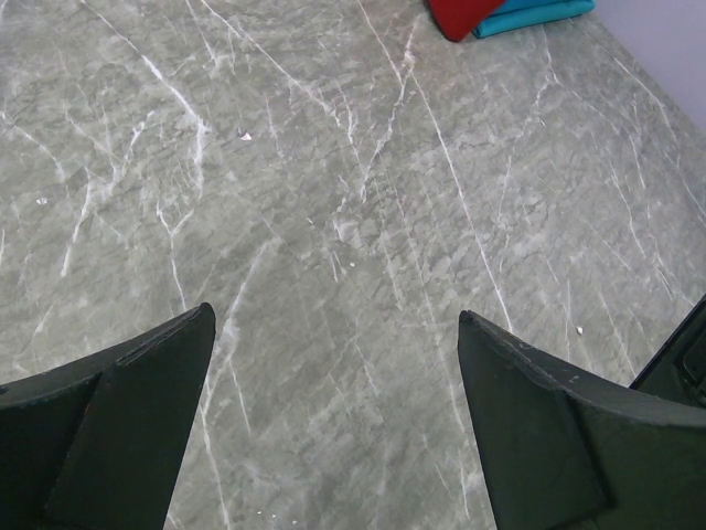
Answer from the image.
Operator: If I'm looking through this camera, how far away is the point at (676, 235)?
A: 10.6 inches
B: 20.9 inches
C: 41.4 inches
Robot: B
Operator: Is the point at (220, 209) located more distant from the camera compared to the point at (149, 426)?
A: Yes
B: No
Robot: A
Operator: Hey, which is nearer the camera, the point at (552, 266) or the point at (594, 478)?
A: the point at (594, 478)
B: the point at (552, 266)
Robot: A
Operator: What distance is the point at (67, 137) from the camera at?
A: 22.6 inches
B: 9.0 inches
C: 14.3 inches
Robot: C
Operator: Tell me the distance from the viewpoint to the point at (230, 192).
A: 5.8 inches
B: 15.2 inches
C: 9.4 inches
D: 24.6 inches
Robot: B
